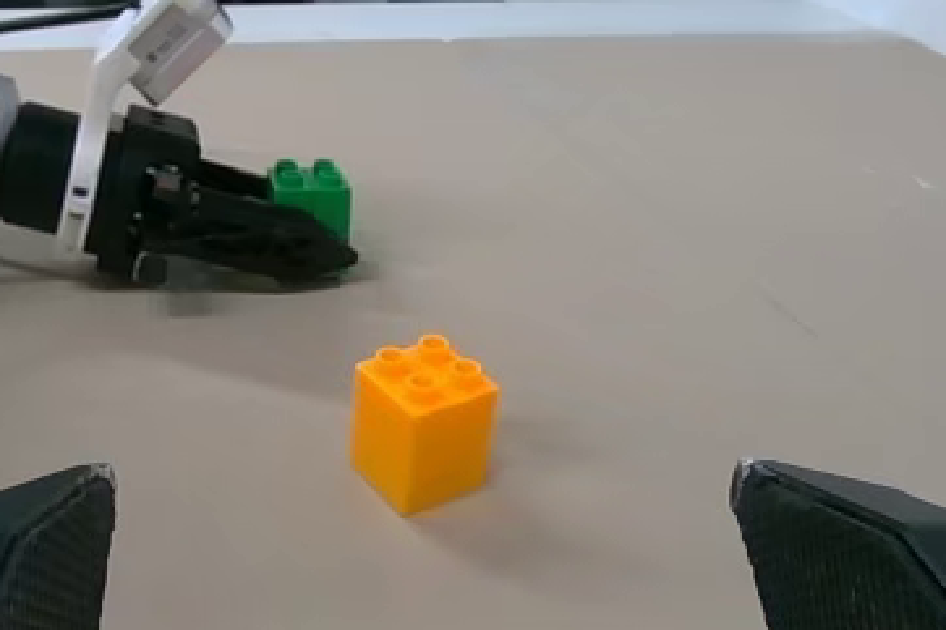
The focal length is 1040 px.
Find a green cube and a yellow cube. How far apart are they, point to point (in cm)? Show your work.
Green cube: pixel (320, 189), depth ≈ 41.2 cm
Yellow cube: pixel (424, 411), depth ≈ 28.9 cm
Gap in the image plane ≈ 9.0 cm
Depth gap = 41.2 - 28.9 = 12.3 cm
Straight-line distance = √(gap in the image plane² + depth gap²) = √(9.0² + 12.3²) = 15.2 cm
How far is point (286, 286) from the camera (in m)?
0.419
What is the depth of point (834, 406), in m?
0.366
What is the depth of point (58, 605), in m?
0.083
